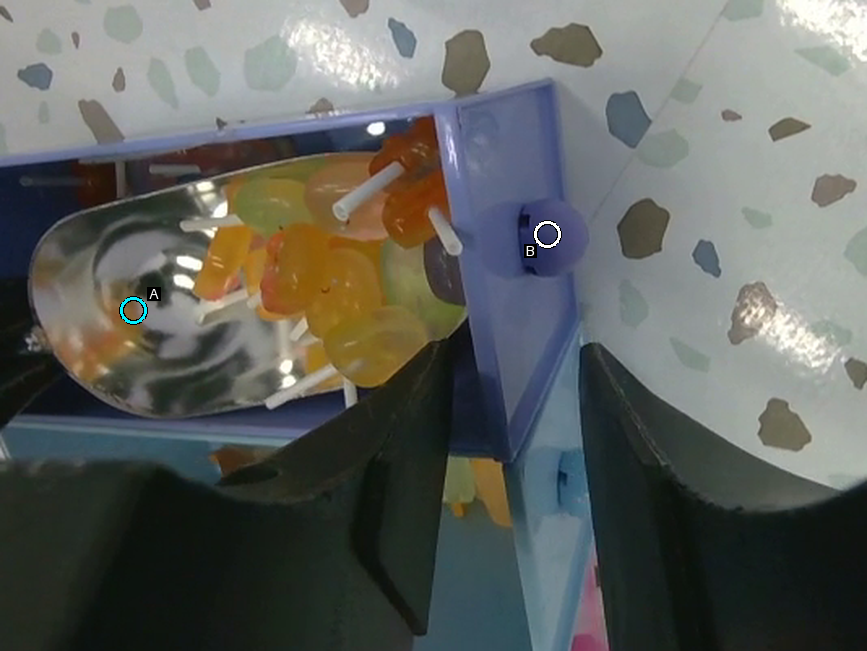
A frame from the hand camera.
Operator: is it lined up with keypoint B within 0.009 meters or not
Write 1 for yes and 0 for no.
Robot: 0
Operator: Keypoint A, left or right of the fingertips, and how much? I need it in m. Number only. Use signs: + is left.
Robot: 0.099
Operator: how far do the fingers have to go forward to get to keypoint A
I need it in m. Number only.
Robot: 0.018
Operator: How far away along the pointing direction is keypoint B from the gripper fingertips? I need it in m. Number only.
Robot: 0.021
